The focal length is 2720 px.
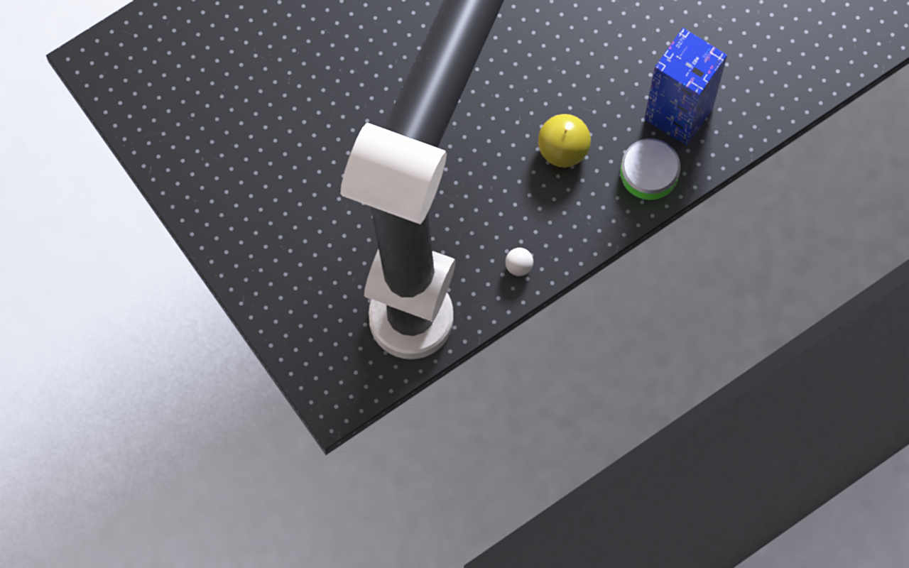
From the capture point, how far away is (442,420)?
189.63 inches

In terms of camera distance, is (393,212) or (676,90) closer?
(393,212)

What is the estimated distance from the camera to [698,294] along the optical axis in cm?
489.2

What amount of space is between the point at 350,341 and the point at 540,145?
395 mm

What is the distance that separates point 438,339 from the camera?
385.1 cm

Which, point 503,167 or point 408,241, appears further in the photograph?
point 503,167

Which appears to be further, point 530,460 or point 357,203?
point 530,460

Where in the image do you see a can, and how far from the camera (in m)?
(650, 169), 3.931 m

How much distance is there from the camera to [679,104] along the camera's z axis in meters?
3.861

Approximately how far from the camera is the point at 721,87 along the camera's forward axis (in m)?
4.008

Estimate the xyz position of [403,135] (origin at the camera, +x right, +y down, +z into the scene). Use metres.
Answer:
(-0.060, -0.175, 3.200)

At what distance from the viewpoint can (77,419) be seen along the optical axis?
481.3 centimetres

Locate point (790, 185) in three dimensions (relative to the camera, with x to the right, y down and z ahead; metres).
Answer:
(0.612, -0.179, 4.956)

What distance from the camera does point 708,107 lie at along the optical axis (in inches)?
155.39

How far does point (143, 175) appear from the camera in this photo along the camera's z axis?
3.960 m

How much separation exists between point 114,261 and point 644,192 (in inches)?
52.14

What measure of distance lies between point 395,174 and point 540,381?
172.0 centimetres

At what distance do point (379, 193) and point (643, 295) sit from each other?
1775 mm
